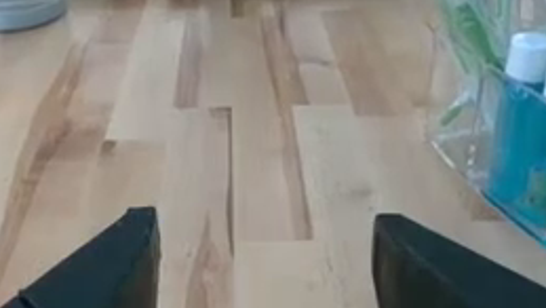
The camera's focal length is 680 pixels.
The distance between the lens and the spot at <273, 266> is 14.0 inches.
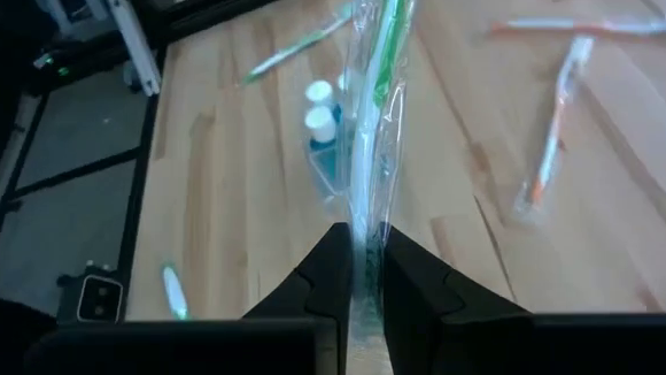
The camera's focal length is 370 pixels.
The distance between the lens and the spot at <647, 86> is 12.8 inches.
